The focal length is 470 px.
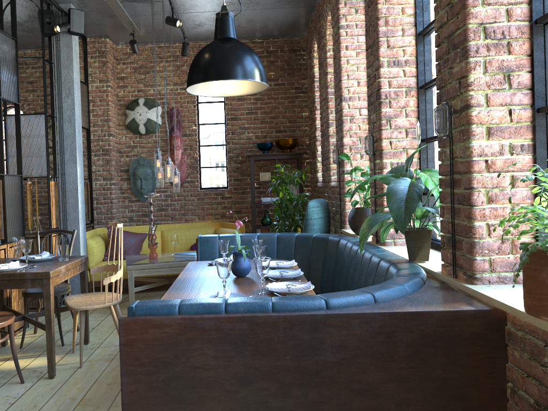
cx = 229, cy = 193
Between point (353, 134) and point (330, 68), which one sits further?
point (330, 68)

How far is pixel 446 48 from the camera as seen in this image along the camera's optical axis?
204 cm

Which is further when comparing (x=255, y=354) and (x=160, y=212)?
(x=160, y=212)

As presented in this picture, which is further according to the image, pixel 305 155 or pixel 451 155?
pixel 305 155

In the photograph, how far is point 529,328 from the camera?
1.50 metres

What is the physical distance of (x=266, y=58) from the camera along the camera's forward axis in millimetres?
6612

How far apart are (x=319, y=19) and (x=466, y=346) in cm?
442

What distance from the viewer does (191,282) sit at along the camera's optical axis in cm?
293

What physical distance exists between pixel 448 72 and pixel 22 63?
20.6ft

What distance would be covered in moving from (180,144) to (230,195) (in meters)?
0.99

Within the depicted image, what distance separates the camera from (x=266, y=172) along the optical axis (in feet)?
20.7

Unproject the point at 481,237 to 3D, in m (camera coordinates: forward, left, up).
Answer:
(1.86, -1.00, -0.17)

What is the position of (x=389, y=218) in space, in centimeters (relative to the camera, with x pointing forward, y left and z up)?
(235, -80, -12)

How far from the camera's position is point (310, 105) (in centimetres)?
631

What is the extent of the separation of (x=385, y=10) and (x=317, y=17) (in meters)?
2.52

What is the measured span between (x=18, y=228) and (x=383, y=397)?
3645 mm

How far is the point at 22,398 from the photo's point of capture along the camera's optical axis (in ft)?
9.42

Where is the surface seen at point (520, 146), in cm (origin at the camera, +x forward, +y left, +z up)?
(185, -114, 18)

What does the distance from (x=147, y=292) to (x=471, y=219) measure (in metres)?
4.44

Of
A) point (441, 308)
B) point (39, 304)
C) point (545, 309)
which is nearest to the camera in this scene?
point (545, 309)

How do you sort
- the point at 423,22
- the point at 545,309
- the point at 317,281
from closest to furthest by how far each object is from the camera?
1. the point at 545,309
2. the point at 423,22
3. the point at 317,281

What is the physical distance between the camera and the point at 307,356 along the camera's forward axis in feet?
5.46

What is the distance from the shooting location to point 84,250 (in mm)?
5347
